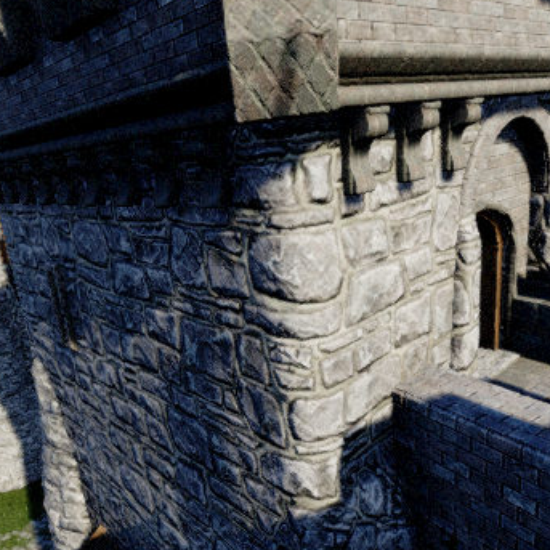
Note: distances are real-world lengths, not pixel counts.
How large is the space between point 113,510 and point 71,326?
177 inches

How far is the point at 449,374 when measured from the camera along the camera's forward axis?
7.02m

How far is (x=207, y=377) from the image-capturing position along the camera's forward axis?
22.7ft

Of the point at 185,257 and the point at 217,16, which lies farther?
the point at 185,257

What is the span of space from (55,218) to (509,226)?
811 centimetres

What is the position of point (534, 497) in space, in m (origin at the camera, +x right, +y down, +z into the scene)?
(2.60, 2.27, 5.41)

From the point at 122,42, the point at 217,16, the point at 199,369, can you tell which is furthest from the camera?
the point at 199,369

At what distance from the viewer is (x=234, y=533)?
742 cm

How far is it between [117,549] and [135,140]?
951 centimetres

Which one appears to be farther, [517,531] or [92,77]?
[92,77]

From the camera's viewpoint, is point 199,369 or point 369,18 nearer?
point 369,18

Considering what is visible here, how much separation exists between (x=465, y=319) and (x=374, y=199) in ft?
8.89

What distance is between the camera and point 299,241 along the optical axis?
5329mm

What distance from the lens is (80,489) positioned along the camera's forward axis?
12501 millimetres

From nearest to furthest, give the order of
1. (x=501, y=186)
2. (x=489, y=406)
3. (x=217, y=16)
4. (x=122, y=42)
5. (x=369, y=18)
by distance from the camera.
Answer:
1. (x=217, y=16)
2. (x=369, y=18)
3. (x=122, y=42)
4. (x=489, y=406)
5. (x=501, y=186)

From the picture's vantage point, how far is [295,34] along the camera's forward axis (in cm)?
423

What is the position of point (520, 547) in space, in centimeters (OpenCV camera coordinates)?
(259, 293, 568)

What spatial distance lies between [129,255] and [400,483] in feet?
16.3

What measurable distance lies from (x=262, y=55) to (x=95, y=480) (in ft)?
34.9

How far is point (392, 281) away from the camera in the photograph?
6.46m

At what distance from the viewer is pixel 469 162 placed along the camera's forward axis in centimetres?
740

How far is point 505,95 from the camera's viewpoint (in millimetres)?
7168

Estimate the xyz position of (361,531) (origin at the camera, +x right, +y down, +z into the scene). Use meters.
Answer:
(1.01, 3.09, 6.18)
